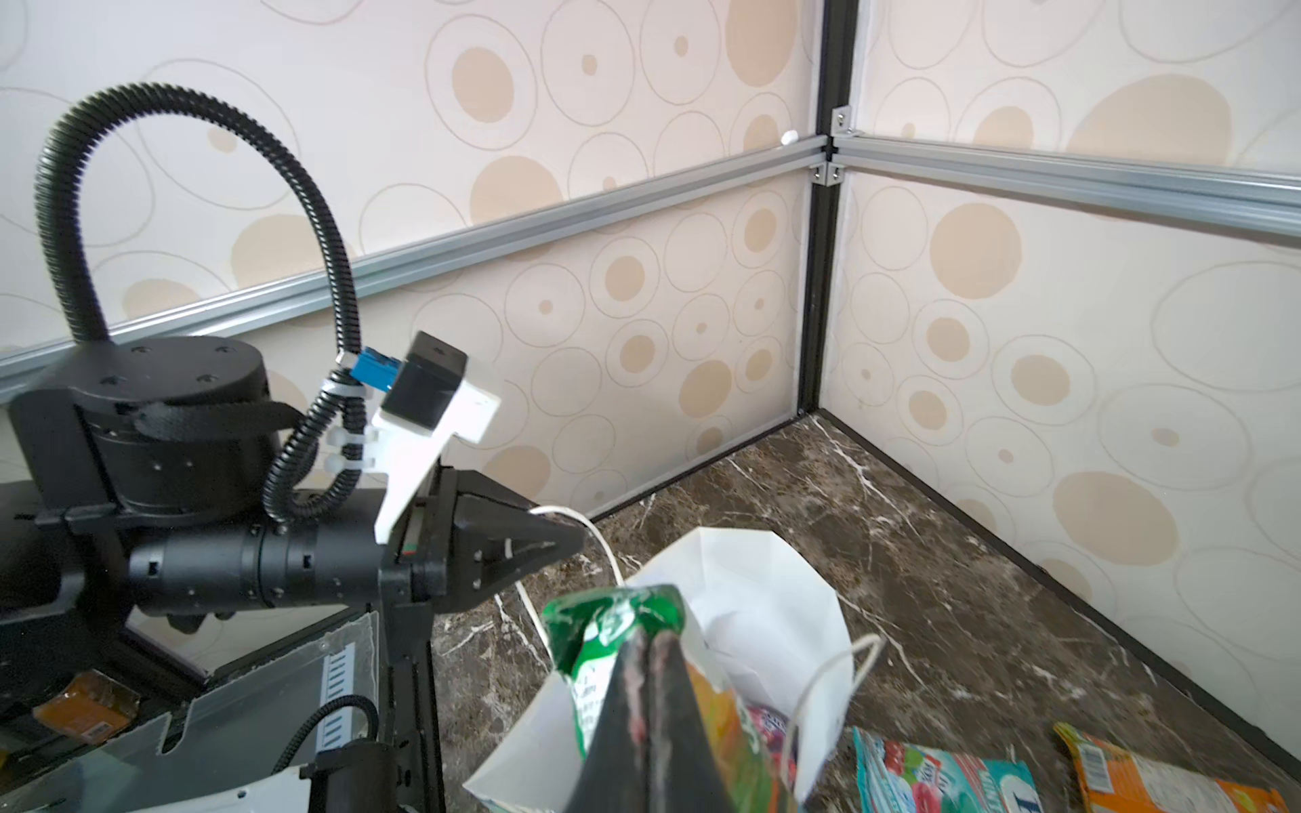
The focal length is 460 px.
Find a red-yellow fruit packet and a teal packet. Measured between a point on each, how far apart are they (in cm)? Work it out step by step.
Red-yellow fruit packet: pixel (1127, 783), depth ≈ 38.7 cm
Teal packet: pixel (910, 777), depth ≈ 41.1 cm
Gap in the image plane ≈ 17.2 cm
Depth gap = 41.1 - 38.7 = 2.4 cm
Straight-line distance = sqrt(gap in the image plane^2 + depth gap^2) = sqrt(17.2^2 + 2.4^2) = 17.4 cm
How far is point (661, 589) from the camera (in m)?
0.10
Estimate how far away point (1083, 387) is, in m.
0.48
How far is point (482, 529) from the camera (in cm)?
24.2
